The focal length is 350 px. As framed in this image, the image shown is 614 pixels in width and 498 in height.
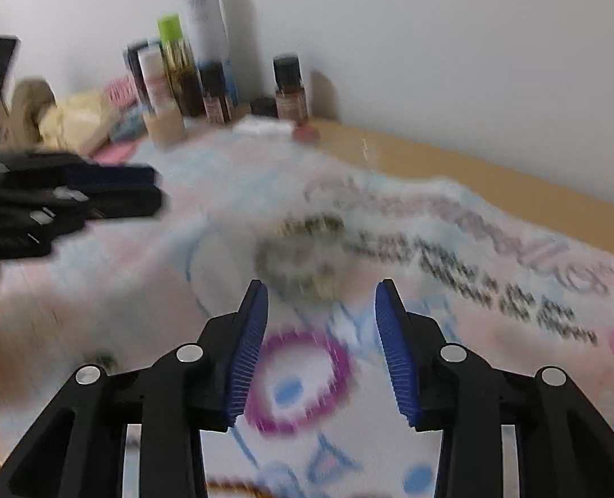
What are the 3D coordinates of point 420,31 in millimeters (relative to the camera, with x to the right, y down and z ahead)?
(114, -216, 286)

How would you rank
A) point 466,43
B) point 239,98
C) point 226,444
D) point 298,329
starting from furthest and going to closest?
1. point 239,98
2. point 466,43
3. point 298,329
4. point 226,444

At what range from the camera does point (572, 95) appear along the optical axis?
0.768 feet

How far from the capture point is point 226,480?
0.503 feet

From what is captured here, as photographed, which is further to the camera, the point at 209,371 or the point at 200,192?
the point at 200,192

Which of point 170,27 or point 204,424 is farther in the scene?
point 170,27

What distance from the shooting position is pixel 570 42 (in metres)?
0.203

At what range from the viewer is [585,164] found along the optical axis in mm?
265

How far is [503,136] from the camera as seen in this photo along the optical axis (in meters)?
0.308

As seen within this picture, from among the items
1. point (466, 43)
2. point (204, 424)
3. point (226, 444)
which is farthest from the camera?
point (466, 43)

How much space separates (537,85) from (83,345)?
451 millimetres

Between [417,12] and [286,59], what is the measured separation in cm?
16.0

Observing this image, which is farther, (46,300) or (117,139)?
(117,139)

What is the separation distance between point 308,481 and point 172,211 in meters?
0.255

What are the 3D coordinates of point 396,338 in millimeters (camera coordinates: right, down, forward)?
(25, 26, 95)

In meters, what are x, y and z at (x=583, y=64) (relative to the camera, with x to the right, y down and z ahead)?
(0.254, -0.160, 0.207)

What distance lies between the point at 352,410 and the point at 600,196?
0.336m

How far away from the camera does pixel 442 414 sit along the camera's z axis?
67 millimetres

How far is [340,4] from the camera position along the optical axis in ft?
1.017

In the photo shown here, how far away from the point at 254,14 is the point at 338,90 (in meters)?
0.156

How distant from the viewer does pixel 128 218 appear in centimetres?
16.8

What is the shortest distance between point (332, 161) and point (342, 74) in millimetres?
123

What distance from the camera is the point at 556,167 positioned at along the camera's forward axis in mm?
289
